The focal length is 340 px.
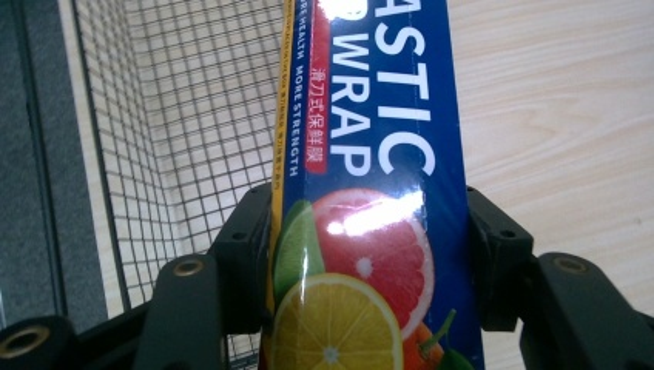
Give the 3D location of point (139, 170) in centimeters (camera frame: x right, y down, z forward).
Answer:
(-14.3, -1.1, 25.5)

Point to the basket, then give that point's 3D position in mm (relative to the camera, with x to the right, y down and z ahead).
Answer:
(176,116), at (-120, -55, 265)

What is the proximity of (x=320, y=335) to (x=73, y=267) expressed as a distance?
41.87 inches

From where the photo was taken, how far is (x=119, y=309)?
0.24 meters

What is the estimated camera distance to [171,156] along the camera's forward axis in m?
0.26

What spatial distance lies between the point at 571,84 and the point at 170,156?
336 millimetres

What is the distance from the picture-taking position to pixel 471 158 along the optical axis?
267mm

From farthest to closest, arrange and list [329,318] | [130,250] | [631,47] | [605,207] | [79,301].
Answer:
[79,301]
[631,47]
[605,207]
[130,250]
[329,318]

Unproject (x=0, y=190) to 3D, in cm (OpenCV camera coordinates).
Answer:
(-88.7, 1.4, 90.4)

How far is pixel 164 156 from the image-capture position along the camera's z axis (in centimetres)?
25.9

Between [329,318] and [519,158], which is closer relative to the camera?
[329,318]

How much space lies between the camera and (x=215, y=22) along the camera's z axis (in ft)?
0.92

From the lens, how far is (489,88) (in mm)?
278

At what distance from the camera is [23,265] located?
2.876ft

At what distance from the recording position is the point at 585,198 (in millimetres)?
265

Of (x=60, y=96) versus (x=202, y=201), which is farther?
(x=60, y=96)

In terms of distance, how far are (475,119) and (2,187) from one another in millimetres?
1189

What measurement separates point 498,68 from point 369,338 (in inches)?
11.22
